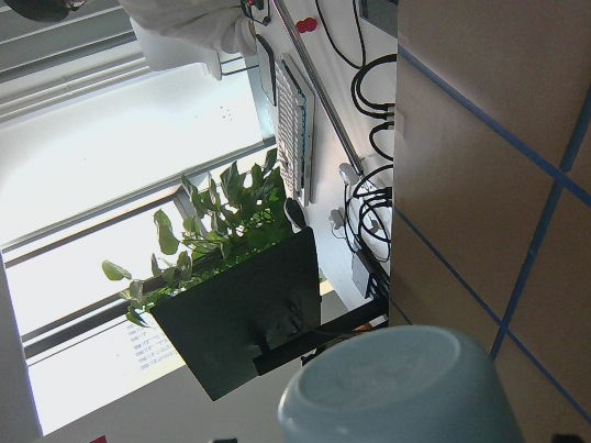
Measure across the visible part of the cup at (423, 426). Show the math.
Physical size ~ 6.2 cm
Edge pixels: (281, 426), (517, 426)
Size in the image = 517 - 281 = 236 px
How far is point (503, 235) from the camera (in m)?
0.52
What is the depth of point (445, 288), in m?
0.70
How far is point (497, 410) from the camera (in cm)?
12.8
